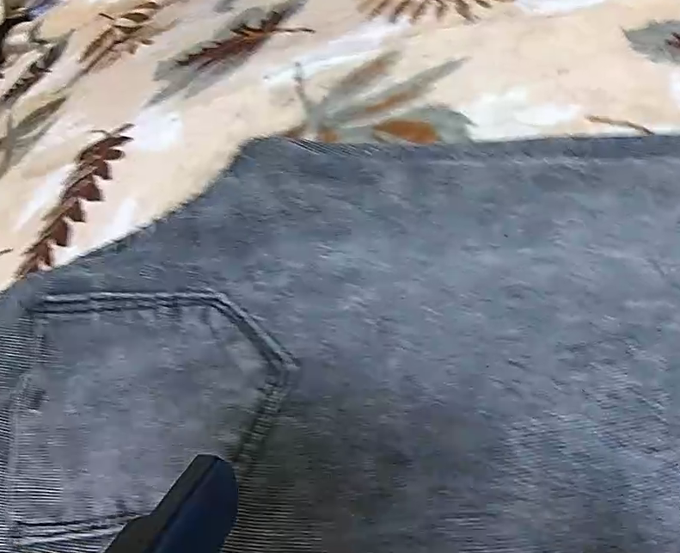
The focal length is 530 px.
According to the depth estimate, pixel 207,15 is 49.2cm from the camera.
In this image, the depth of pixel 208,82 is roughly 38.5cm.
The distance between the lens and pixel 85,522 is 16.8cm.
